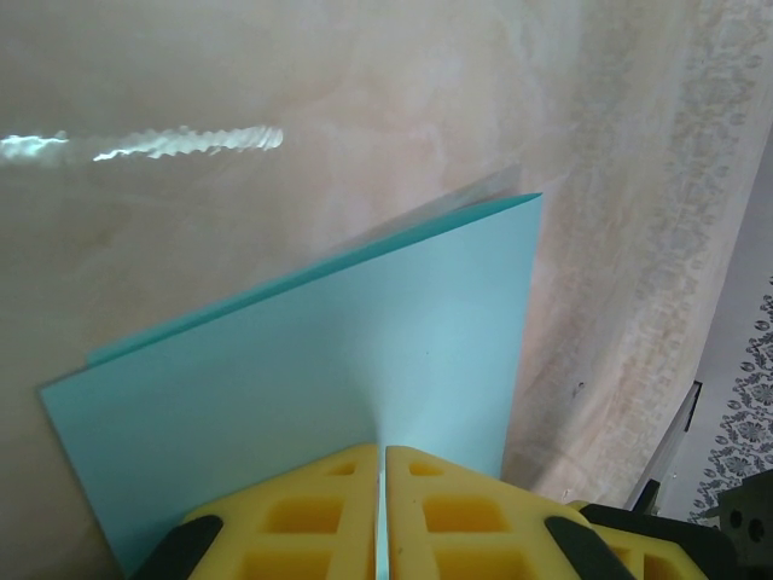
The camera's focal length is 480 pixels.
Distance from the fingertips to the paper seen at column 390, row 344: 2.5 cm.
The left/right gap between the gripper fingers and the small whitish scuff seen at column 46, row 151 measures 3.1 cm left.
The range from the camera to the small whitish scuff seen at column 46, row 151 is 4.3 cm.
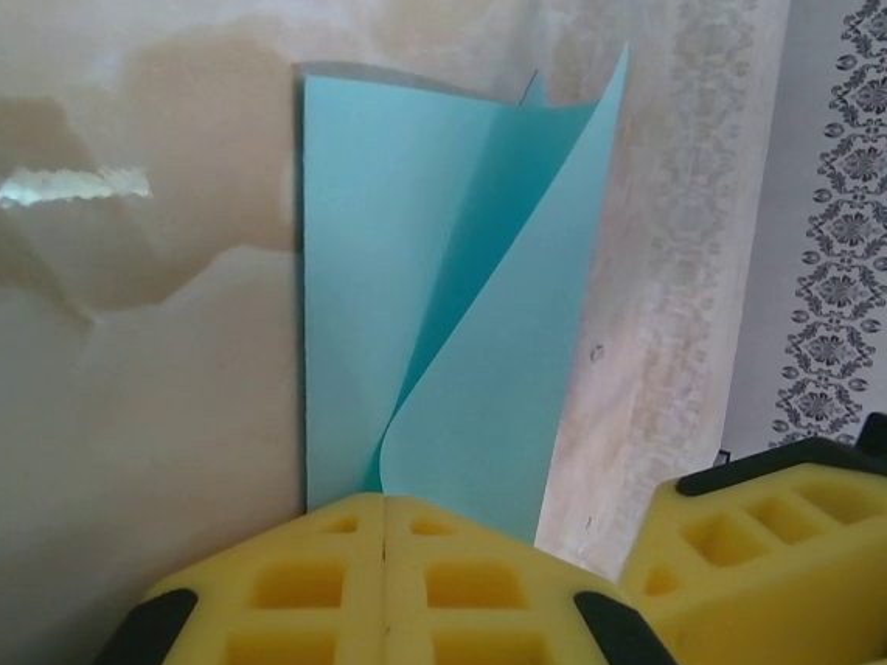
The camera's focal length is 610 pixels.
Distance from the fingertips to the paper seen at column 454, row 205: 5.2 cm.
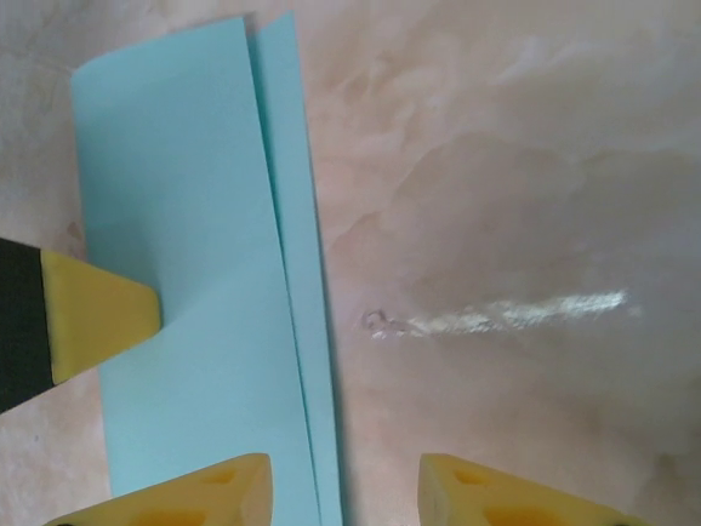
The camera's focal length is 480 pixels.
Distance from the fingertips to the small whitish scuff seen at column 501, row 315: 5.4 cm.
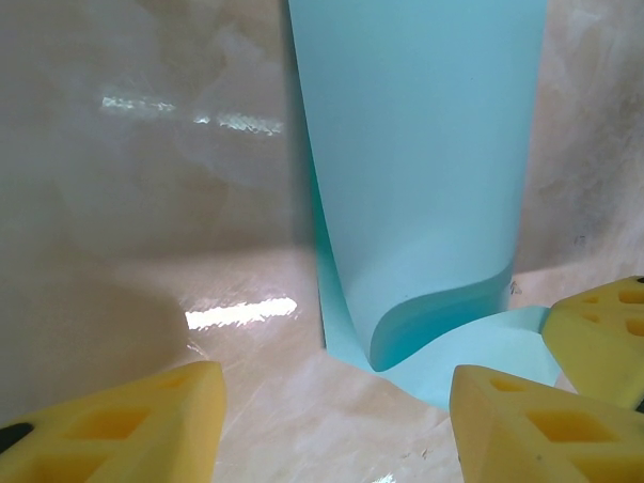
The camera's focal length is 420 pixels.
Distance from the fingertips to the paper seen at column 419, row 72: 8.3 cm.
